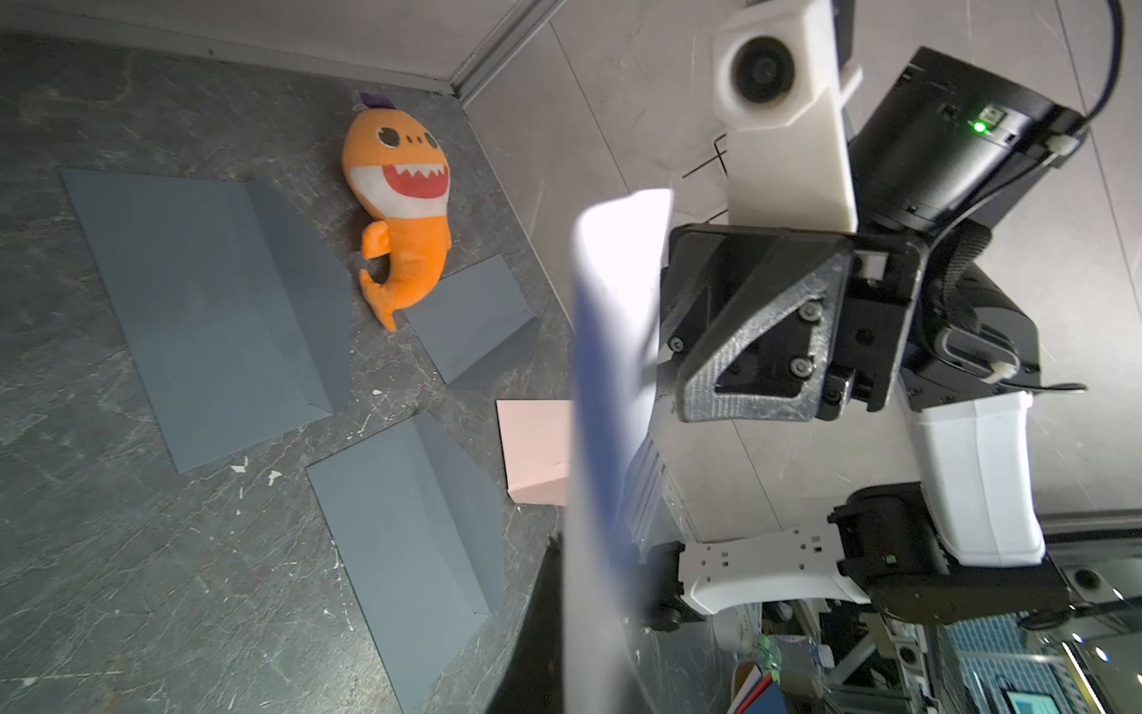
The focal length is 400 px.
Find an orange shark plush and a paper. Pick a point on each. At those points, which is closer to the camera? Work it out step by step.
Orange shark plush: pixel (394, 162), depth ≈ 42.3 cm
Paper: pixel (223, 278), depth ≈ 33.9 cm
Depths: 33.9 < 42.3
Closer to the camera: paper
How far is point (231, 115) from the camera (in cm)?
38.5
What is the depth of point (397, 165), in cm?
42.5
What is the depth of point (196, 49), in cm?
38.9
